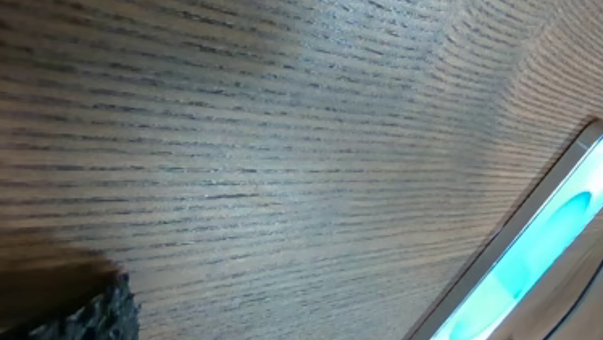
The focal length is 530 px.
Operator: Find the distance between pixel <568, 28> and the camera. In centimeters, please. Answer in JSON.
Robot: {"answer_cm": 13.5}
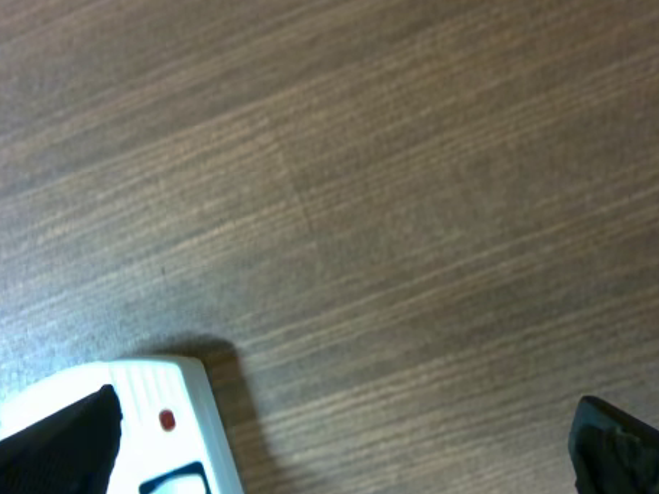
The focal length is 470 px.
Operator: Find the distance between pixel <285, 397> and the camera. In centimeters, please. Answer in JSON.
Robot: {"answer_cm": 17.1}
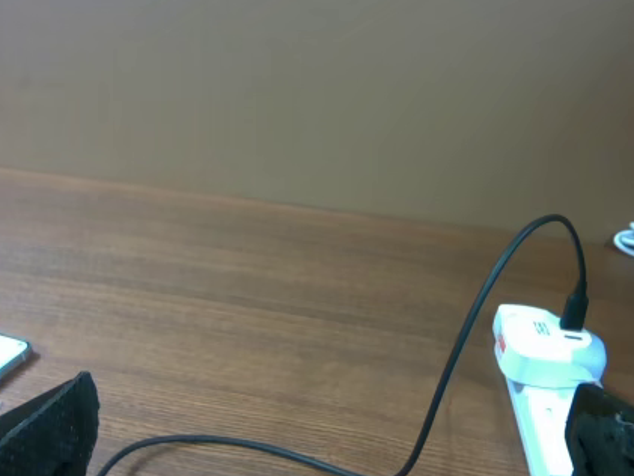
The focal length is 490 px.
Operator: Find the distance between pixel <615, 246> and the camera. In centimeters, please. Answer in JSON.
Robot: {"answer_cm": 60.6}
